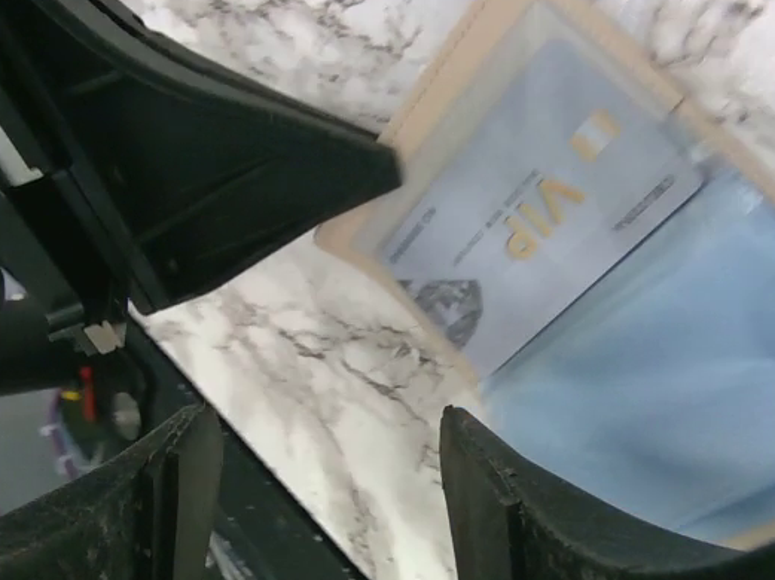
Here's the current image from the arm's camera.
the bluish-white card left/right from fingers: 6.5 cm right
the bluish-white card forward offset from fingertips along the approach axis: 6.7 cm
